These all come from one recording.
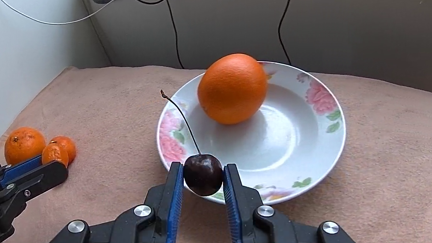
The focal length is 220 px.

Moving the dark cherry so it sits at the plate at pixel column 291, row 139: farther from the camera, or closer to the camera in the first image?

farther

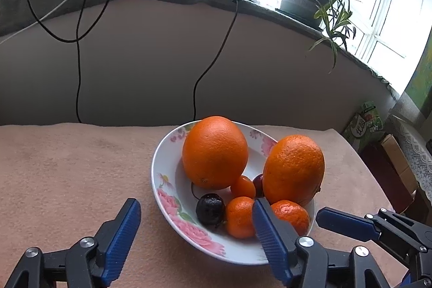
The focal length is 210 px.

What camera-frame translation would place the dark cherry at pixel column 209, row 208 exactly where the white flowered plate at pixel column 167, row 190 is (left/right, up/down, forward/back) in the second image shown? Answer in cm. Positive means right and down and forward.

(-3.6, -1.5, 0.7)

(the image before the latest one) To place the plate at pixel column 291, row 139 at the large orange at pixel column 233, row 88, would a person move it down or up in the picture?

up

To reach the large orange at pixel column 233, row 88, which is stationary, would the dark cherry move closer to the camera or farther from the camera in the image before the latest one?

farther

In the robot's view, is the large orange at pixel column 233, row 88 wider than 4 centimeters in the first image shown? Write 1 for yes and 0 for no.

1

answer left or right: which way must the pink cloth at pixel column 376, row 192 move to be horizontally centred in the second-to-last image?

left

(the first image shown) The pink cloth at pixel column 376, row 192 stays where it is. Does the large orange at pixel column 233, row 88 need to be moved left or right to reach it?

right

